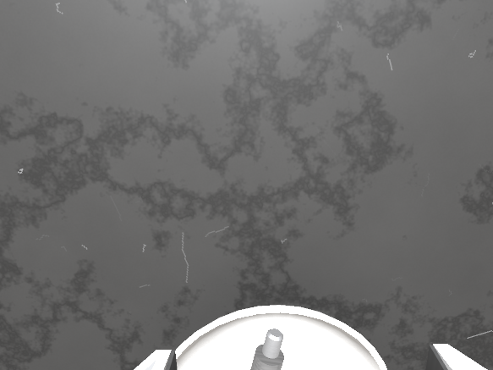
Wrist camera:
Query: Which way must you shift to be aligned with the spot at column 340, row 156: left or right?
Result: Right, no doubt.
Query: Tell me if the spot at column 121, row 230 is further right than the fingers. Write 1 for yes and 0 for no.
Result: 0
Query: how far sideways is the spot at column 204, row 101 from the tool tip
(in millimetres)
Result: About 38 millimetres left.
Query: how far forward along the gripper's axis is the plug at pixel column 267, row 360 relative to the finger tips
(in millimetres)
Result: 77 millimetres along the approach axis.
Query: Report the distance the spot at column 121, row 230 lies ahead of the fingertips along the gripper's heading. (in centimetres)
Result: 9.5 centimetres ahead.
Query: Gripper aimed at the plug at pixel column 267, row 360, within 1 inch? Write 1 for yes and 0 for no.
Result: 0
